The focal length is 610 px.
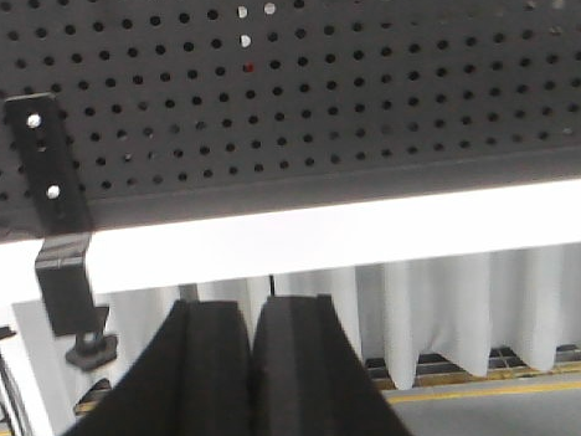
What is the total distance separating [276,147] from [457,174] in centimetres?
11.7

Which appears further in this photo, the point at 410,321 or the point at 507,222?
the point at 410,321

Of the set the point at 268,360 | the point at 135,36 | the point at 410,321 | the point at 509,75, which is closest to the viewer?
the point at 268,360

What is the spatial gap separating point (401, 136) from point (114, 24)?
181 mm

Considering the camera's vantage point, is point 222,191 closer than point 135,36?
No

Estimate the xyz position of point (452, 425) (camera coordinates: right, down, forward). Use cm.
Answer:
(33.5, 43.0, 133.2)

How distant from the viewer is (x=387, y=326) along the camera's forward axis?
52.82 inches

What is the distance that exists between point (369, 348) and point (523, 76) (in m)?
1.098

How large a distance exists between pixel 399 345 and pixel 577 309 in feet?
1.320

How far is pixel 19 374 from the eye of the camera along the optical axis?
0.725 metres

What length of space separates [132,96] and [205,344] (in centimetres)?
27.9

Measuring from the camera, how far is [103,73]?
1.122ft

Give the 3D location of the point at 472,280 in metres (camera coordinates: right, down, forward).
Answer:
(0.375, 0.128, 1.308)

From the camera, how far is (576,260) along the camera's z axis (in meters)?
1.332

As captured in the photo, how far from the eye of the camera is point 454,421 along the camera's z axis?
1.342 metres

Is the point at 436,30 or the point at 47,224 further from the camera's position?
the point at 47,224

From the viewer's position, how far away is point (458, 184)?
398 mm

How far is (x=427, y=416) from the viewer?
1.357 metres

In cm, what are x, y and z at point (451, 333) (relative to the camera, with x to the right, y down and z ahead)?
(35.4, 25.4, 140.2)

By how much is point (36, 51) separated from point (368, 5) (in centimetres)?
18.7

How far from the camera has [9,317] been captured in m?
0.689

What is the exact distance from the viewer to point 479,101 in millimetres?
371

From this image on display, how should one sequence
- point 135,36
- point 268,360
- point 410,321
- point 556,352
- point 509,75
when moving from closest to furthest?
point 268,360 < point 135,36 < point 509,75 < point 410,321 < point 556,352
